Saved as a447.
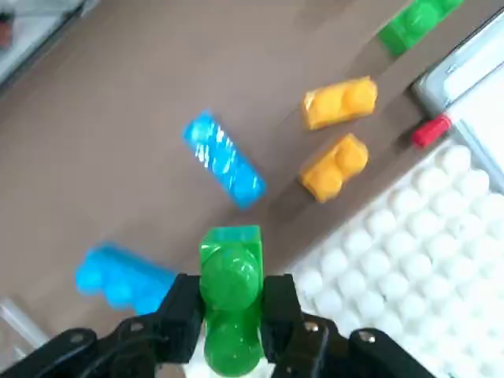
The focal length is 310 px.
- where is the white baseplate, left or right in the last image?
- right
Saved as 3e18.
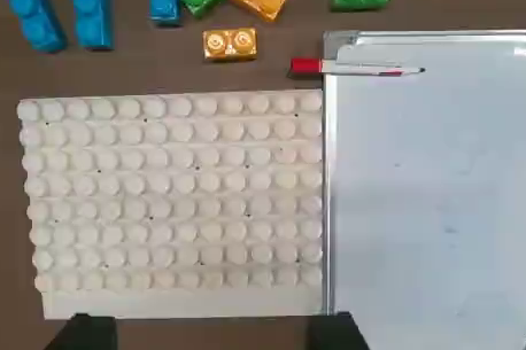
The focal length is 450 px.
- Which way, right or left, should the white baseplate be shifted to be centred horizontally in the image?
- right
